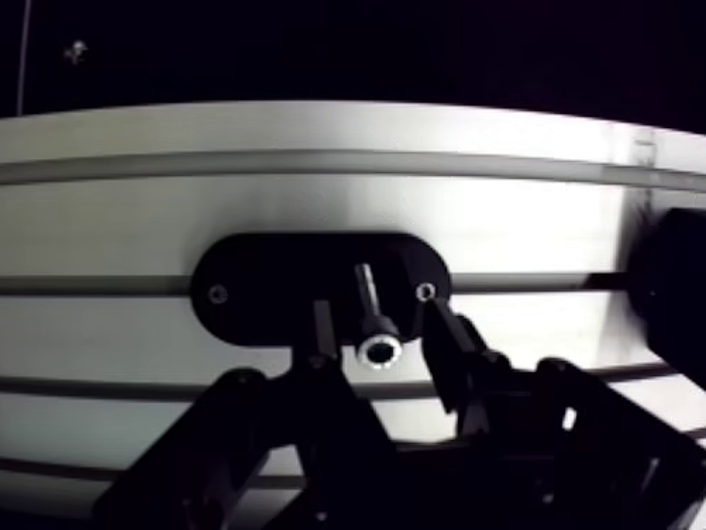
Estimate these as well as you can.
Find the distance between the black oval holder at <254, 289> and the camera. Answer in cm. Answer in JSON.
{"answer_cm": 20.8}
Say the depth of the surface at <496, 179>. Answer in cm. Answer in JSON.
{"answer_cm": 22.0}
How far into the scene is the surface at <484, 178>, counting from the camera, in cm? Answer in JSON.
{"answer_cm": 22.0}
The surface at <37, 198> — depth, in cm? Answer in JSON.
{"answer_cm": 19.6}
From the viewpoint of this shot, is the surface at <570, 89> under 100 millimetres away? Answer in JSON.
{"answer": false}
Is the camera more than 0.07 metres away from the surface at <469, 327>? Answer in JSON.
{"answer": true}
